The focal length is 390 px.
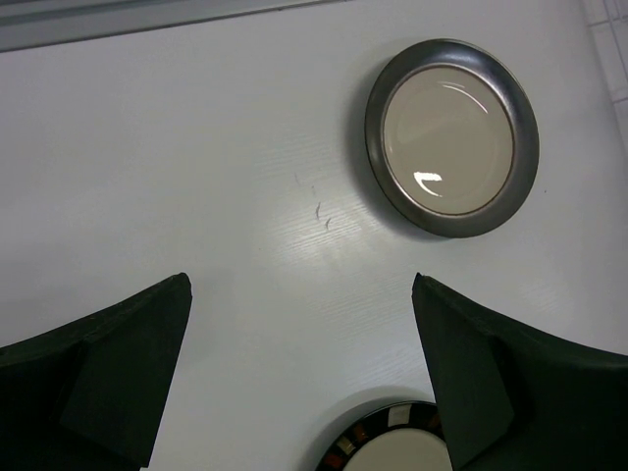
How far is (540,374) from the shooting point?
0.065 meters

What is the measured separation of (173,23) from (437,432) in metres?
0.511

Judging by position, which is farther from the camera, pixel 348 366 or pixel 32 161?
pixel 348 366

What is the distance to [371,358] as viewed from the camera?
0.416 meters

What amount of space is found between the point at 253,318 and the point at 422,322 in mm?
272

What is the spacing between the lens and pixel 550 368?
0.205ft

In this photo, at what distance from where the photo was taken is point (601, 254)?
1.671 ft

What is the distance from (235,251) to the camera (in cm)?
38.2

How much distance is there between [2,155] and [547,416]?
42.6cm

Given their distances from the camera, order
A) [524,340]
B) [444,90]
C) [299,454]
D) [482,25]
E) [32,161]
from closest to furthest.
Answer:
[524,340], [32,161], [299,454], [444,90], [482,25]

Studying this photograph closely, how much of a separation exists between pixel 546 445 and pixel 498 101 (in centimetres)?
46.9

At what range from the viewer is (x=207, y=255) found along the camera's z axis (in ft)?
1.231

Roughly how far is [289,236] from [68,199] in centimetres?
20.7

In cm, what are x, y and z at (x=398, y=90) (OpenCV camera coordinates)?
(8.9, -16.0, 42.1)

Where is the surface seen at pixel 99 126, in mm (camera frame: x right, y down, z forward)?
(-203, -102, 355)

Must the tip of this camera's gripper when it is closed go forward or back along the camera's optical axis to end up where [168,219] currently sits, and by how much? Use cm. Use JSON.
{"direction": "forward", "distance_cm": 21.8}

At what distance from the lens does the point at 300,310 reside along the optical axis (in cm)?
39.8

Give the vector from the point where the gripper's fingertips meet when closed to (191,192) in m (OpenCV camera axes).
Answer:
(-0.116, -0.061, 0.225)

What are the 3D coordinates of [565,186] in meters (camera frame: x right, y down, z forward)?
(0.324, -0.064, 0.498)

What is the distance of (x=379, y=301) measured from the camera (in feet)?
1.383

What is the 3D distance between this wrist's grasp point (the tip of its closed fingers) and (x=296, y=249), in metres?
0.251

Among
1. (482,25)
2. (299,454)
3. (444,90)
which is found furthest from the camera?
(482,25)

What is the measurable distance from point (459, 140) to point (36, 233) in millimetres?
442

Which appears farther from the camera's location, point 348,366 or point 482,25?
point 482,25

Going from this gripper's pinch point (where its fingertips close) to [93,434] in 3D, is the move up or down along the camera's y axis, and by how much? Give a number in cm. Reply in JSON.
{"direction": "down", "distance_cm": 2.6}

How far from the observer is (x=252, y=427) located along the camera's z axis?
38.0 cm

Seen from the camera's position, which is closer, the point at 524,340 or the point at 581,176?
the point at 524,340
